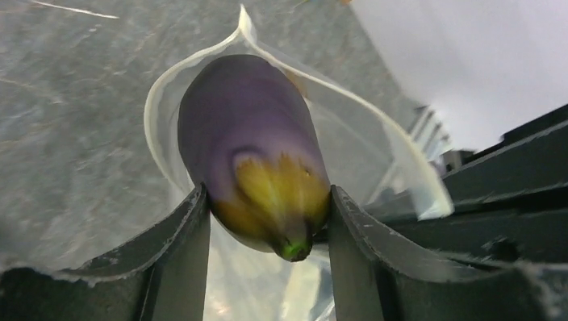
[request] how far the dark purple eggplant at column 252, row 130 from the spot at column 494, row 31
(in centimetres) Format: JSON
[reply] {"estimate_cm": 52.4}
[request] How much distance separates the camera from the dark purple eggplant at column 252, row 130, in centimetres? Format: JSON
[reply] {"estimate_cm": 12.9}
[request] Tell me the distance between the camera and the spot at column 423, row 235. (in centimetres) Format: JSON
[reply] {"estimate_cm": 13.6}
